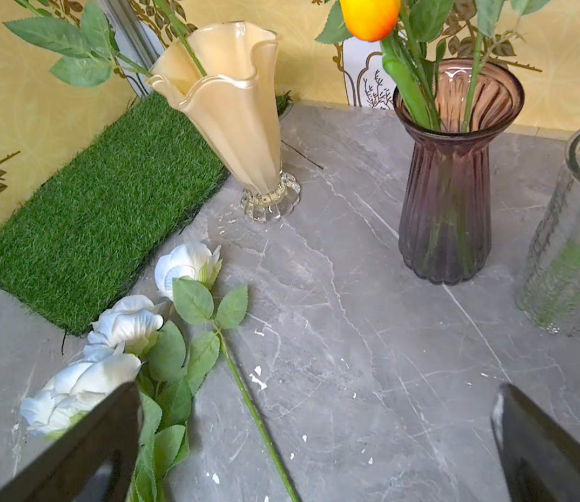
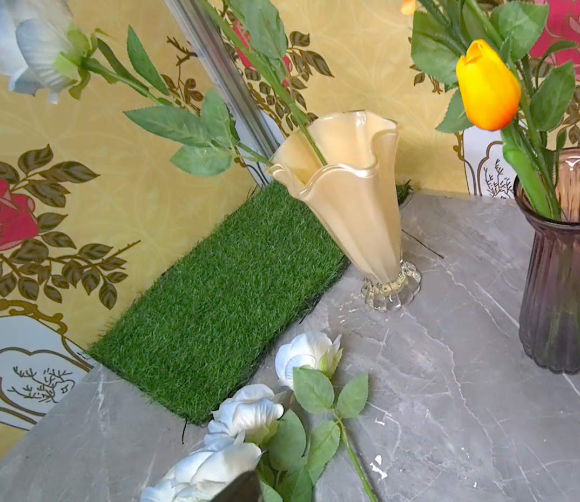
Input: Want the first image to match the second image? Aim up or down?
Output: up
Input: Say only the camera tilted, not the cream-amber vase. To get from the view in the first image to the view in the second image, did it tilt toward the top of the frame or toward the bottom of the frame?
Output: toward the top of the frame
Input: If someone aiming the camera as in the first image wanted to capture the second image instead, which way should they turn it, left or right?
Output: left
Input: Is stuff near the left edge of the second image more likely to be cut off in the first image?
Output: yes
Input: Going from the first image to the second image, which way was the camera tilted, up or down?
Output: up
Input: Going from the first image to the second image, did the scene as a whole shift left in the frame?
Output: no
